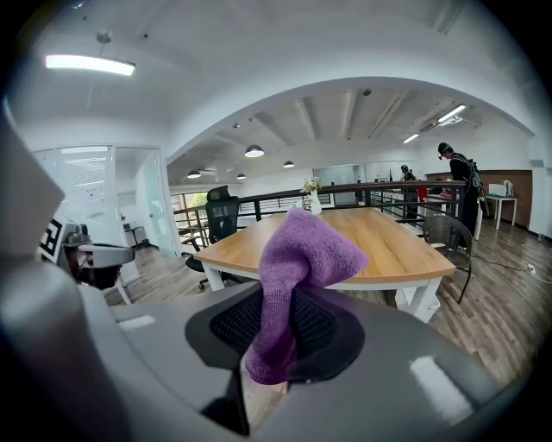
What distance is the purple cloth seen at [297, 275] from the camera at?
About 9.3 cm.
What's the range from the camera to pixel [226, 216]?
About 144.7 cm.
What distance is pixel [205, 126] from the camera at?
About 162.2 cm.
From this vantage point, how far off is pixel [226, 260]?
About 48.0 cm.
